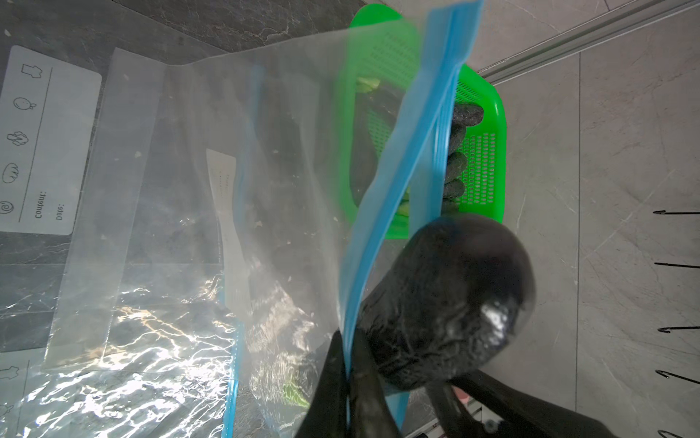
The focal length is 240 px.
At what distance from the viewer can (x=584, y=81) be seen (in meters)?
0.502

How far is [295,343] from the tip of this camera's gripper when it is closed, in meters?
0.240

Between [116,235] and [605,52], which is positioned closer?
[116,235]

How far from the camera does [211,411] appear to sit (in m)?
0.274

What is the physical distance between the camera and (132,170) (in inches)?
9.37

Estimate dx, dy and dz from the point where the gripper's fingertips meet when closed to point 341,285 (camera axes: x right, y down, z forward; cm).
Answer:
(-0.3, -2.3, 0.0)

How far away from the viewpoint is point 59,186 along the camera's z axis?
0.211m

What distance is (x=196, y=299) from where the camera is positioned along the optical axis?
0.875 ft

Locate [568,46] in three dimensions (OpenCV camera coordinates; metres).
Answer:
(0.463, -0.320, 0.513)

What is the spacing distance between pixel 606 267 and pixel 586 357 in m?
0.167

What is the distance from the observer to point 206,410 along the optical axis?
271 mm

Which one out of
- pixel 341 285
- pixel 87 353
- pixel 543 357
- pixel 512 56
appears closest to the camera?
pixel 341 285

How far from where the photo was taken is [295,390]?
11.90 inches

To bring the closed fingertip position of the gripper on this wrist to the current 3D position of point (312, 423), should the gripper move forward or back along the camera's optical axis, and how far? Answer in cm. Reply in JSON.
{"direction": "back", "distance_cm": 3.7}

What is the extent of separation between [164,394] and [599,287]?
2.289 ft

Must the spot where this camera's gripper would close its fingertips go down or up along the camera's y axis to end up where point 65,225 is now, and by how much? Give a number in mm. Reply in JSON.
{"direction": "up", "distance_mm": 37}

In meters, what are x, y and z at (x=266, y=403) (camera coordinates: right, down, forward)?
(-0.102, 0.225, 0.302)

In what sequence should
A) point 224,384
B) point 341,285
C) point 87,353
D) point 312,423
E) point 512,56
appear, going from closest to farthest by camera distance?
point 312,423 < point 341,285 < point 87,353 < point 224,384 < point 512,56

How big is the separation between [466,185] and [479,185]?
0.081 feet

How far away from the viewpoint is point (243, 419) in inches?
11.49

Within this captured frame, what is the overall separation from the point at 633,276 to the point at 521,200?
221mm

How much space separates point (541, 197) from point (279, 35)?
1.978 feet

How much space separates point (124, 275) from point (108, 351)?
0.217 feet

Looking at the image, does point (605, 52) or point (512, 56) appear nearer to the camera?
point (605, 52)

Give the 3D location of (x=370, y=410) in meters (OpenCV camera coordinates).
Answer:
(0.005, 0.047, 0.061)

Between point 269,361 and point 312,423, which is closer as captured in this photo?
point 312,423

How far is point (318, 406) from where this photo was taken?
2.44 inches
